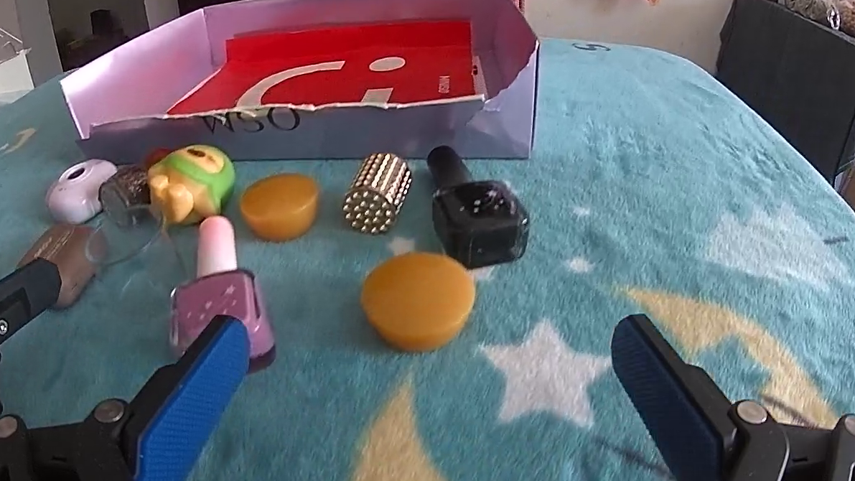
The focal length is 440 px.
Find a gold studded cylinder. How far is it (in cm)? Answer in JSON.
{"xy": [374, 201], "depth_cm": 18.0}
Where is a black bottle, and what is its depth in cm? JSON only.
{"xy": [477, 217], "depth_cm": 16.5}
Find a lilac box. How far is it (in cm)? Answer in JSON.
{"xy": [118, 97], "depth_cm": 27.8}
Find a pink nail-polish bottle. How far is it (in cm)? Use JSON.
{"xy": [222, 288], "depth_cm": 13.5}
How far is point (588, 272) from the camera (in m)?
0.164
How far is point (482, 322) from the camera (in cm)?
14.6
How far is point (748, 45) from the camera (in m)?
1.047
